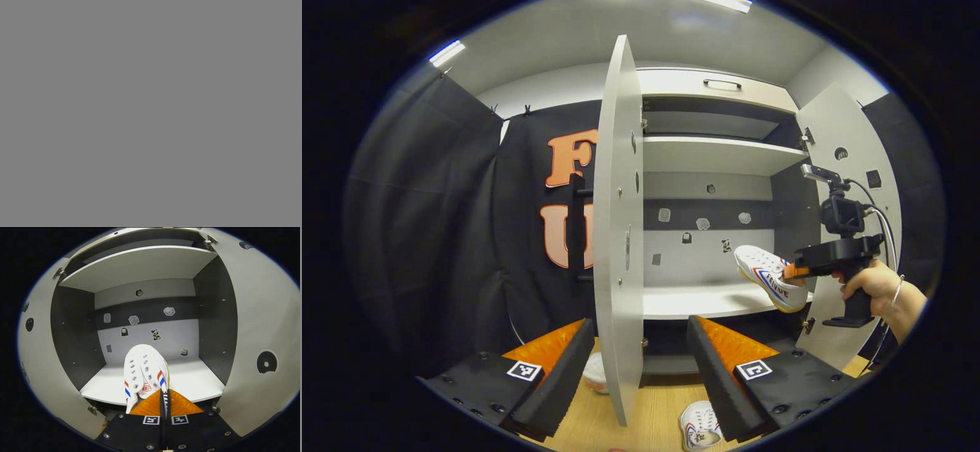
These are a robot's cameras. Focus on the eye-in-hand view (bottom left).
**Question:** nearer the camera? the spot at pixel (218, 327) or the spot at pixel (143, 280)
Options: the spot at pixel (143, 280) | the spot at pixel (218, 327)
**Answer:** the spot at pixel (218, 327)

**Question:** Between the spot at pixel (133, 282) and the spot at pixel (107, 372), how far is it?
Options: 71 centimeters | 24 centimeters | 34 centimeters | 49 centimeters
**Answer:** 49 centimeters

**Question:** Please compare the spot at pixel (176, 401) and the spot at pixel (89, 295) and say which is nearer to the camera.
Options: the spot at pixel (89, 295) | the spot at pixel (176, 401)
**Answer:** the spot at pixel (176, 401)

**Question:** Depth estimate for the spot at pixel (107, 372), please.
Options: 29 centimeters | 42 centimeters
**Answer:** 42 centimeters

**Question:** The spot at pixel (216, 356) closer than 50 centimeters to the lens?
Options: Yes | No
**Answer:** Yes

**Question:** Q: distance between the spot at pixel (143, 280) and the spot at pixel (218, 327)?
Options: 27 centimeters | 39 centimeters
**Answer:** 39 centimeters

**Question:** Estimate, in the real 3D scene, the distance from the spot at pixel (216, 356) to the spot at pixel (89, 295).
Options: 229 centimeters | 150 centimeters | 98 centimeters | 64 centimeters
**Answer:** 64 centimeters

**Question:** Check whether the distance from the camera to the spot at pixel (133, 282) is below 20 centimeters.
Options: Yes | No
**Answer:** No

